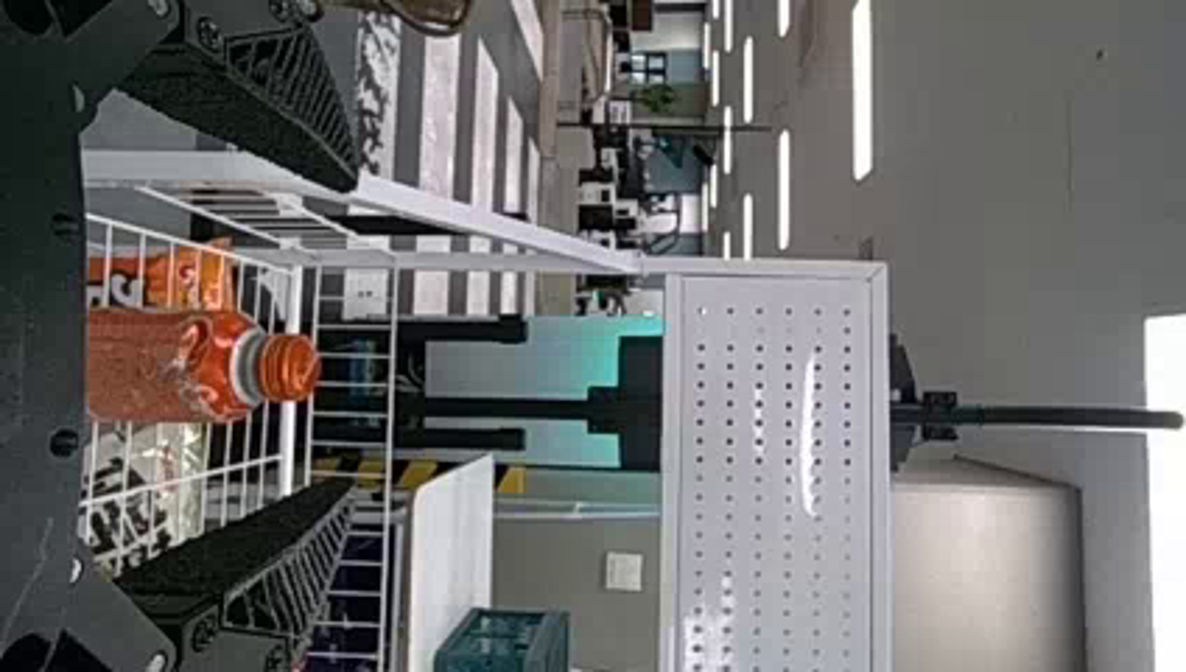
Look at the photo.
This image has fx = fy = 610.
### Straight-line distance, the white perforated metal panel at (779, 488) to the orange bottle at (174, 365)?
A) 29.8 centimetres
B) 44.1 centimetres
B) 44.1 centimetres

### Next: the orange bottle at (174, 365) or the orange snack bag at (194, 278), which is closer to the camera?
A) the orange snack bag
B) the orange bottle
B) the orange bottle

